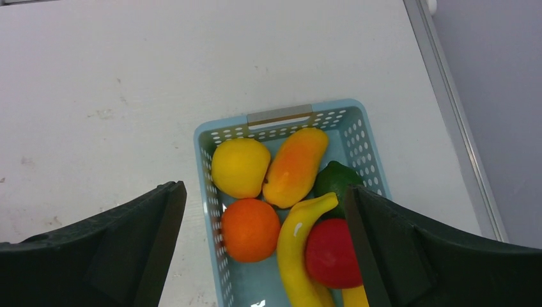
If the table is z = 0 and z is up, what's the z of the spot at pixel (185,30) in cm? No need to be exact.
0

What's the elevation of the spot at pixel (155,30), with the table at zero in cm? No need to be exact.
0

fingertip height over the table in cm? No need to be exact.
25

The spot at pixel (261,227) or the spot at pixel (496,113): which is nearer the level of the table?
spot at pixel (496,113)

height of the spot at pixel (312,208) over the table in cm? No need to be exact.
8

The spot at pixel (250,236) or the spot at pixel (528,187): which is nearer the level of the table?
spot at pixel (528,187)

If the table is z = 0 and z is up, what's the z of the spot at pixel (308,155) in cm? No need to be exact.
6

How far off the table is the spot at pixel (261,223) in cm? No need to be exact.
7

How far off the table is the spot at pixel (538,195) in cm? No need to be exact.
4

